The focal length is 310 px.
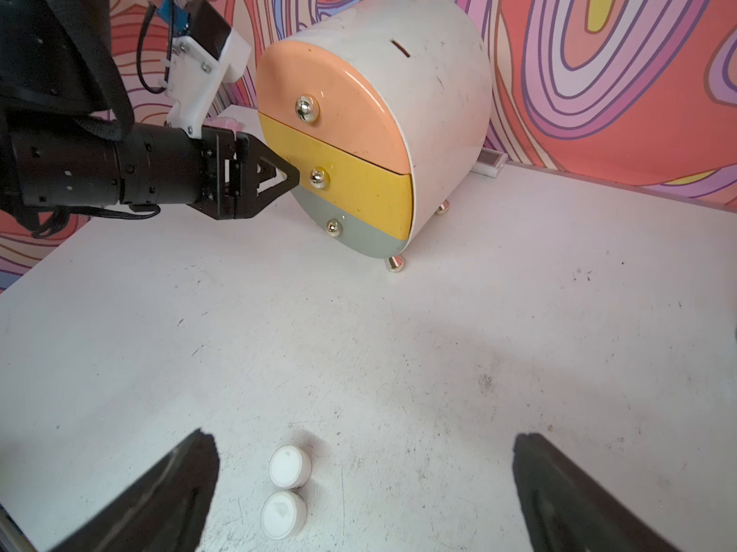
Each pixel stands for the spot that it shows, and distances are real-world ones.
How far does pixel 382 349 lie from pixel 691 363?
33.9 cm

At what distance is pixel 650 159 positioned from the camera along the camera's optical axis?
1.541ft

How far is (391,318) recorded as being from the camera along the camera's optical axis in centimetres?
40.6

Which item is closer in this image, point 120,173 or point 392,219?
point 120,173

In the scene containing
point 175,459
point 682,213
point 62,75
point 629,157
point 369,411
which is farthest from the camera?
point 629,157

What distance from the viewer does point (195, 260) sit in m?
0.502

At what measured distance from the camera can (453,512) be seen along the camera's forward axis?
0.947ft

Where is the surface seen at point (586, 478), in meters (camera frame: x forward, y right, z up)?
(0.075, 0.053, -0.046)

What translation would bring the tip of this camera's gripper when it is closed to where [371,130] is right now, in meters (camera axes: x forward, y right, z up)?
(0.176, 0.001, 0.169)

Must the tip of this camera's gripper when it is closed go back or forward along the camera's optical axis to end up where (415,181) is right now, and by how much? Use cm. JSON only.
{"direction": "forward", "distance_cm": 18.8}

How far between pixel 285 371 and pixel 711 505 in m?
0.426

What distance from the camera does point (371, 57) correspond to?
0.265 metres

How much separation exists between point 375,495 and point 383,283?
0.764ft

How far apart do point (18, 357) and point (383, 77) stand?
0.596m

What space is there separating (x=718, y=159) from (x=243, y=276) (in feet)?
2.306

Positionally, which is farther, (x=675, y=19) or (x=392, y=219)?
(x=675, y=19)

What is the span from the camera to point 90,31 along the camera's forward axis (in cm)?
17.2

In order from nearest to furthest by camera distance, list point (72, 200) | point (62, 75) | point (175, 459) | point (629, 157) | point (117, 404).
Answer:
point (175, 459), point (62, 75), point (72, 200), point (117, 404), point (629, 157)

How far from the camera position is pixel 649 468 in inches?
11.42

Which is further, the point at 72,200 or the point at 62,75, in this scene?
the point at 72,200

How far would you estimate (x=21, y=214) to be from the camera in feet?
0.662

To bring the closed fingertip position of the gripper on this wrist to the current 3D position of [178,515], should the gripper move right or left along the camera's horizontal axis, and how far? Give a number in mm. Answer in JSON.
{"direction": "left", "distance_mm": 46}

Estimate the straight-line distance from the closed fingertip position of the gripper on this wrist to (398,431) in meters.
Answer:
0.260

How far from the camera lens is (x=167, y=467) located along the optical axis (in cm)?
7.5

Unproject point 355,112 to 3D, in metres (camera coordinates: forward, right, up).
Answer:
(0.271, -0.011, 0.133)

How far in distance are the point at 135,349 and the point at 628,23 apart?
29.73 inches

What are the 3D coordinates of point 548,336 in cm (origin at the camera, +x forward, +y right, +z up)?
(37.0, 21.6, -6.8)
